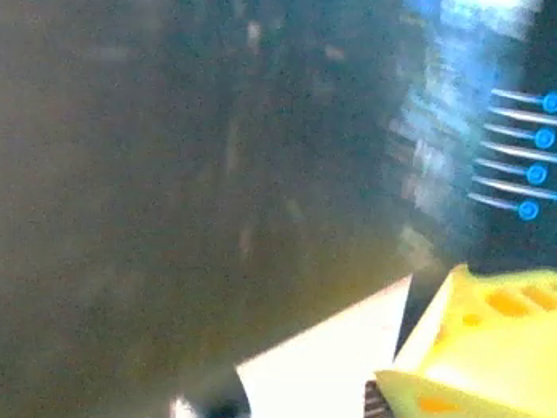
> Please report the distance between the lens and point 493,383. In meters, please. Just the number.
0.136
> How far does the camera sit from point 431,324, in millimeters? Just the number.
126
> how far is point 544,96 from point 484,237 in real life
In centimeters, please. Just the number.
15.5
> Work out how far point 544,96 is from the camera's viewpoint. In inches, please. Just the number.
24.9
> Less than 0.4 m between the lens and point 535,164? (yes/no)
no
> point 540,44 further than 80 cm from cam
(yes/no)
no
